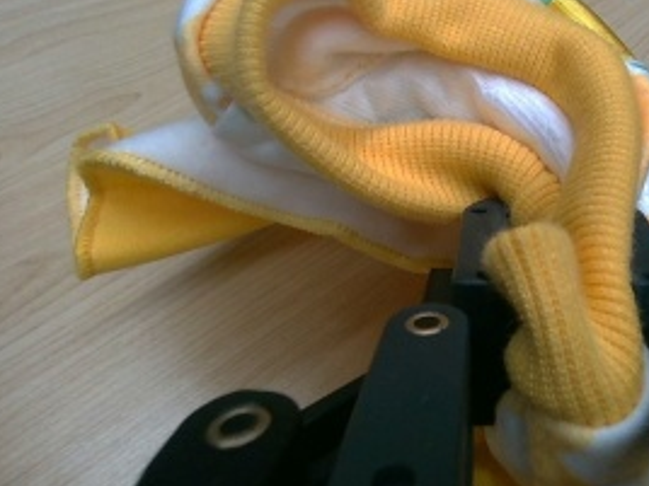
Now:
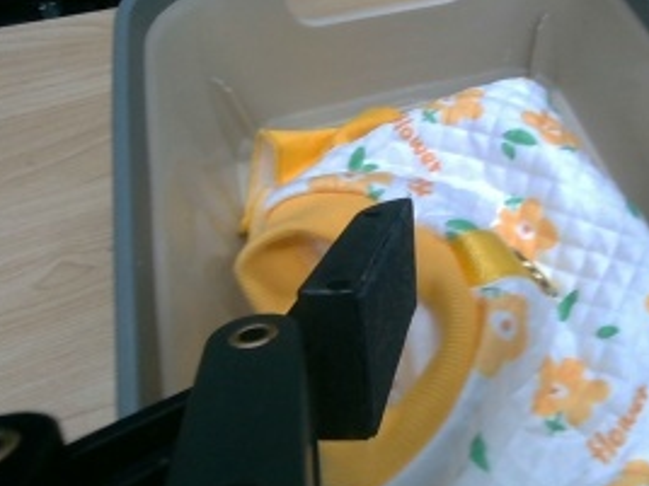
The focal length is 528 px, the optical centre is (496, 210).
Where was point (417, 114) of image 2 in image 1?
out of view
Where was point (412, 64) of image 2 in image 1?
out of view
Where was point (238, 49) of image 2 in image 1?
out of view
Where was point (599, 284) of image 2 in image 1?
out of view
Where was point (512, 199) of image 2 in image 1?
out of view
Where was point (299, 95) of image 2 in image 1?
out of view
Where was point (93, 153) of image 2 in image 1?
out of view
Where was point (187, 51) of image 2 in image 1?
out of view
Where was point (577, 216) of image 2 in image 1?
out of view
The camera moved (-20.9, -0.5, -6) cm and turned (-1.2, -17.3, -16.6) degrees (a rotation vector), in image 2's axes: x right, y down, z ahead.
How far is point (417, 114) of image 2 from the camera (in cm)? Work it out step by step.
In image 1: out of view, so can't triangulate
Depth by eye ≈ 22.8 cm
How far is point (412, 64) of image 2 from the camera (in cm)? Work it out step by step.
In image 1: out of view, so can't triangulate
Depth by eye ≈ 27.2 cm
